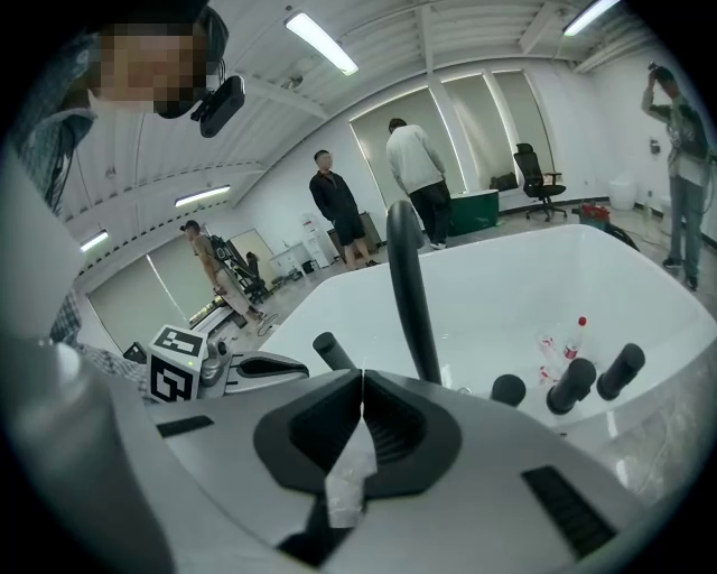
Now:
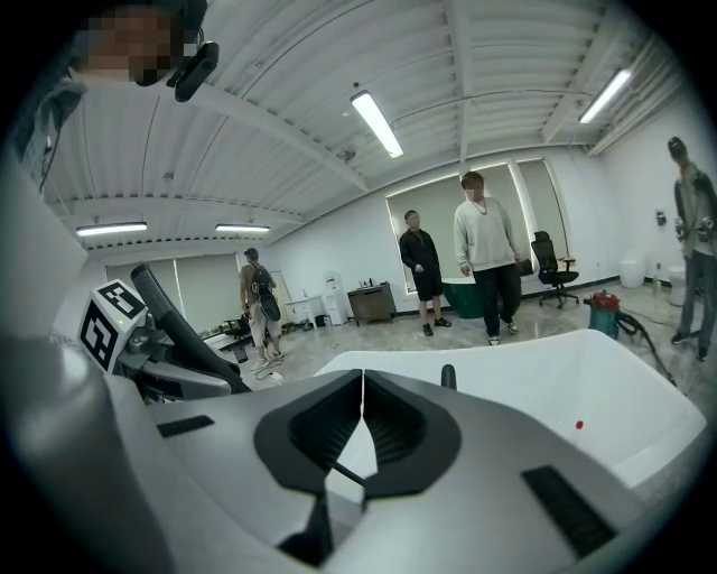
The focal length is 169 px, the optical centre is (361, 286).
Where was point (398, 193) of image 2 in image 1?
[361, 115]
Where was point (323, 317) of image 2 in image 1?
[309, 263]
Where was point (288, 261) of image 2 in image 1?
[260, 215]
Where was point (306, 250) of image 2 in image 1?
[275, 199]
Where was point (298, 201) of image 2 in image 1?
[253, 147]
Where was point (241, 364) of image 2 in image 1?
[242, 329]
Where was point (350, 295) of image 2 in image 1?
[330, 233]
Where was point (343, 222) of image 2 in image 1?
[307, 158]
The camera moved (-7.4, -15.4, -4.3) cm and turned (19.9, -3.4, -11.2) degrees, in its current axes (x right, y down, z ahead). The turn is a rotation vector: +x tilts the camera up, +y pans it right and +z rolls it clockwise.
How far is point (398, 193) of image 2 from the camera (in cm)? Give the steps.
Same point in image 1: (361, 115)
Lens distortion: too large to triangulate
Depth ≈ 330.0 cm
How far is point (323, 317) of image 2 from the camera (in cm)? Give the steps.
Same point in image 1: (309, 263)
Lens distortion: small
Corrected for the turn = (309, 263) rotated by (-19.9, 3.4, 11.2) degrees = (319, 313)
Shift in x = 319 − 323 = -4 px, too small to triangulate
Depth ≈ 423.3 cm
